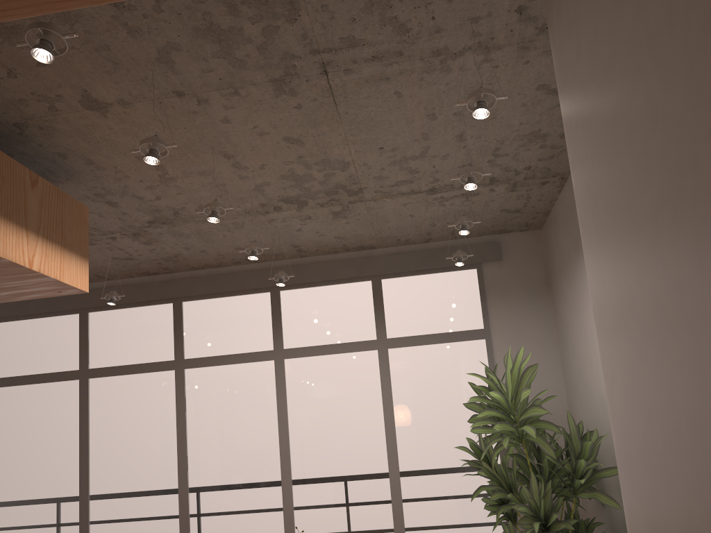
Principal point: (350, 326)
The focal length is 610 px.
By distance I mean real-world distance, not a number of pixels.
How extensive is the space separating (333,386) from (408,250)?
5.00ft

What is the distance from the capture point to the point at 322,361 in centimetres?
594

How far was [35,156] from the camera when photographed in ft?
12.2

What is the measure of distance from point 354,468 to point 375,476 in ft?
0.68

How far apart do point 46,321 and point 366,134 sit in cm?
435

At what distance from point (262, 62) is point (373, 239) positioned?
114 inches

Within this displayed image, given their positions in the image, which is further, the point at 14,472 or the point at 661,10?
the point at 14,472

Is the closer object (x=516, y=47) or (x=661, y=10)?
(x=661, y=10)

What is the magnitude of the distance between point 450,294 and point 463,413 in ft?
3.71

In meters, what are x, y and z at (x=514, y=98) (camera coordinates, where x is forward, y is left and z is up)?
(3.50, -0.93, 1.30)

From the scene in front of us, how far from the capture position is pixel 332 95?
331 cm

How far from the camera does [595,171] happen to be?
1.65 meters

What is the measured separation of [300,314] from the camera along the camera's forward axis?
6045 millimetres

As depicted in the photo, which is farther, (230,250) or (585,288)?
(230,250)

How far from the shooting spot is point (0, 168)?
10.4 ft

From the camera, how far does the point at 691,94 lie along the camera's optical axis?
106cm

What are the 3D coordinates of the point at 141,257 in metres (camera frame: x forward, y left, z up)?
(5.72, 1.96, 0.64)

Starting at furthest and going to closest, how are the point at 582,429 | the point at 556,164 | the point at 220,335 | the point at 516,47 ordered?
the point at 220,335 → the point at 582,429 → the point at 556,164 → the point at 516,47

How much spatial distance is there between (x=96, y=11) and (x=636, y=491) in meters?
2.68

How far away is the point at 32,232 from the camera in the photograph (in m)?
3.40

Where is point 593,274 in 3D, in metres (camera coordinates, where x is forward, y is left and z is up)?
(1.77, -0.70, 0.15)

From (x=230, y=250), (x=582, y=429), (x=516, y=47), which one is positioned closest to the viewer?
(x=516, y=47)

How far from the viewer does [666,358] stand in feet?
4.24
